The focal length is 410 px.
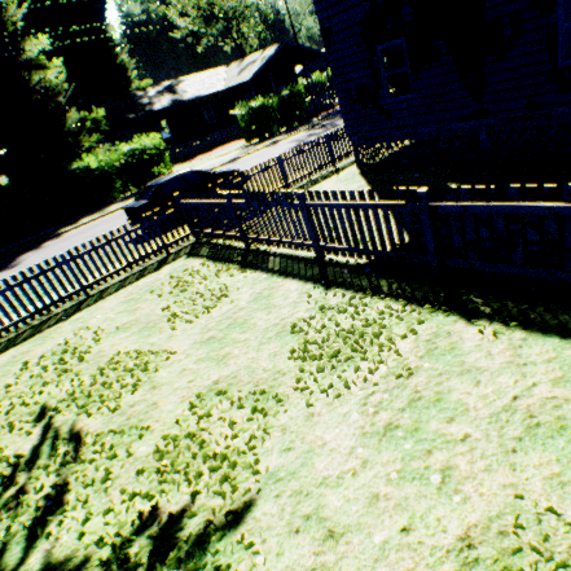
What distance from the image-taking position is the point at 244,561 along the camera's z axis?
11.9 feet

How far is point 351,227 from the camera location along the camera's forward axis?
779cm

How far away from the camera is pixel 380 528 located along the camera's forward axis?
134 inches

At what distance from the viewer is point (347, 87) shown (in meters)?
13.8

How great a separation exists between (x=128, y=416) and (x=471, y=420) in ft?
15.5

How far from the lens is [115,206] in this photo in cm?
2497

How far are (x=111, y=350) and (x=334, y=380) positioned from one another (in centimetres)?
500

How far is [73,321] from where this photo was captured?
10525 millimetres

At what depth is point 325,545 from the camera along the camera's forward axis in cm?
347

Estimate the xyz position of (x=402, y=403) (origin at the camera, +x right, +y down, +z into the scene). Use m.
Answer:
(1.33, 1.34, 4.55)

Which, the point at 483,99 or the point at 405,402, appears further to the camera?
the point at 483,99

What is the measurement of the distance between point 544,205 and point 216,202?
8.19 m

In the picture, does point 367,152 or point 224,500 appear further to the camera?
point 367,152

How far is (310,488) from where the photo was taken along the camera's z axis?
4015 mm

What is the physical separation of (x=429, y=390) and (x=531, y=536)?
181 centimetres

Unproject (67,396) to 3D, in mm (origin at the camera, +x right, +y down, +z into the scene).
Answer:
(-3591, 1878, 7330)

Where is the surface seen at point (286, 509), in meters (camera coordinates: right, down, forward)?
(0.03, 2.14, 3.91)

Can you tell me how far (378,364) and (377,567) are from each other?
2.48 meters

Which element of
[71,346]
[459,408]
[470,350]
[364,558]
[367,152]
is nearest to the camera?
[364,558]

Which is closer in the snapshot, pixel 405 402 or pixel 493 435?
pixel 493 435

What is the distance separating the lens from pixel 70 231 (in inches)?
899

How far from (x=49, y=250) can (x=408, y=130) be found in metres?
16.2

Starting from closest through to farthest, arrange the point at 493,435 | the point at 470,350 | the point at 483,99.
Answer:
the point at 493,435
the point at 470,350
the point at 483,99
